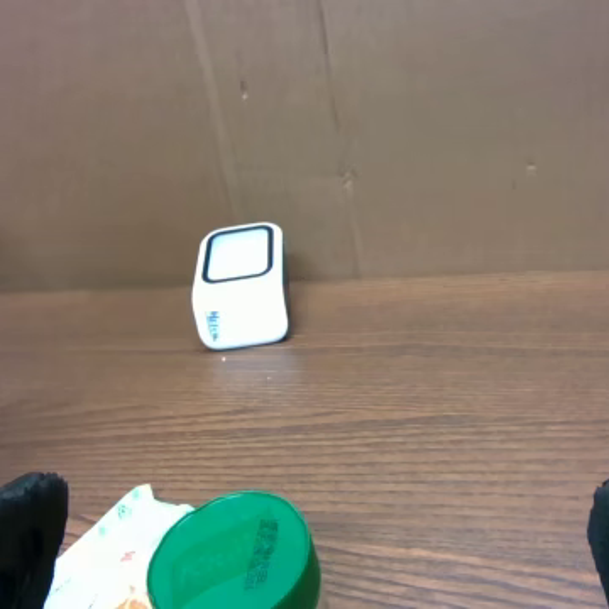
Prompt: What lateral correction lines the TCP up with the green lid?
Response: Left: 3.7 centimetres

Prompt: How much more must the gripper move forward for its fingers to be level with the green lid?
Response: 8.1 centimetres

